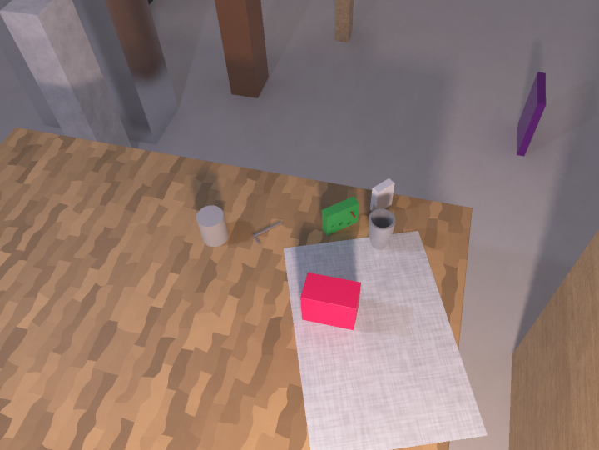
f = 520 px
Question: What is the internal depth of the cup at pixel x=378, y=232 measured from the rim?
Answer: 79 millimetres

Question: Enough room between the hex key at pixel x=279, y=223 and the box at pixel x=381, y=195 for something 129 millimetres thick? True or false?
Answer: True

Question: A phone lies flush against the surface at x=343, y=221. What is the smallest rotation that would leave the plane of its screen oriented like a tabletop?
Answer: 89°

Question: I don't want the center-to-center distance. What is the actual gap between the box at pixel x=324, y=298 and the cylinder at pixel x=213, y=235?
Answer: 224 millimetres

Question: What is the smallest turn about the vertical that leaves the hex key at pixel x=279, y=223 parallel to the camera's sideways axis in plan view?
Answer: 32°

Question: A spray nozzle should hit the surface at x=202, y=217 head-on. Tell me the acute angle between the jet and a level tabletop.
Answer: 89°

